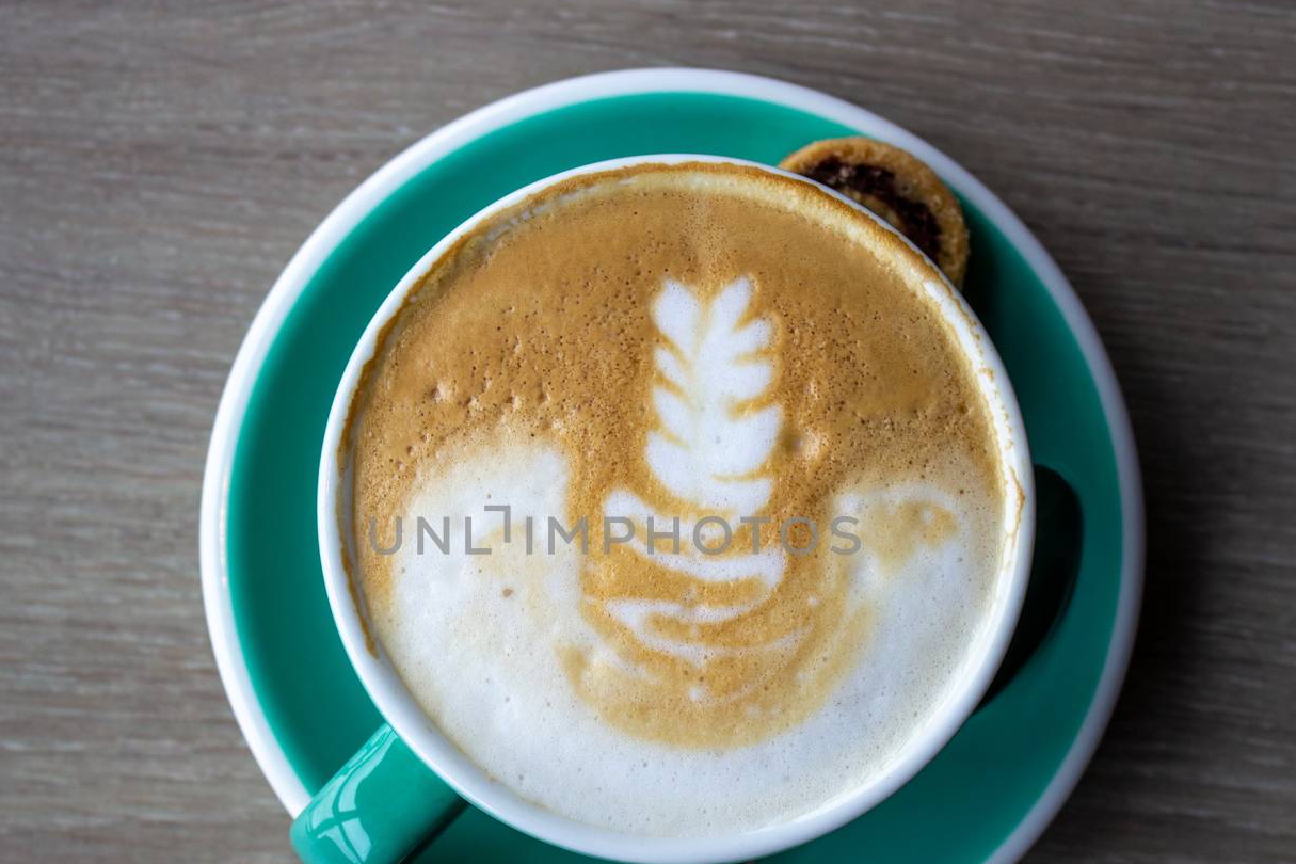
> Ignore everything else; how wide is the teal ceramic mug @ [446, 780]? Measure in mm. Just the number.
120
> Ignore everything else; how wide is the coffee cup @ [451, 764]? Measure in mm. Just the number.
103
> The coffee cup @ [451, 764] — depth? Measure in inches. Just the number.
9.7
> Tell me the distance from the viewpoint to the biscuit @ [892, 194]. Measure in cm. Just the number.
28.6
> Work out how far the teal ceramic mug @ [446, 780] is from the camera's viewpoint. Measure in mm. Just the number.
246
